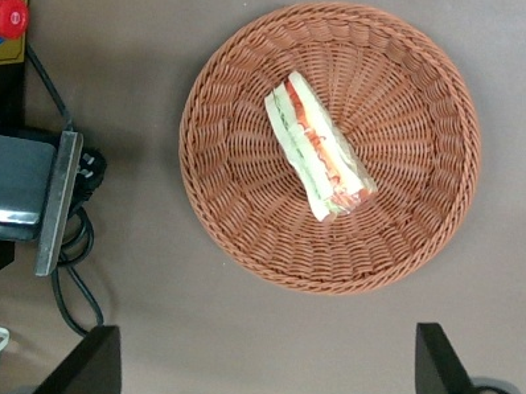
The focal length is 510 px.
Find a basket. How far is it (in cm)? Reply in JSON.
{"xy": [424, 83], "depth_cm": 51.4}
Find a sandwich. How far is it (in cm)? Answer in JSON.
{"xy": [319, 151], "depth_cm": 45.2}
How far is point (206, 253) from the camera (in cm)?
58.3
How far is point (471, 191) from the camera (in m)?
0.504
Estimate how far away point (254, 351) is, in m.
0.605
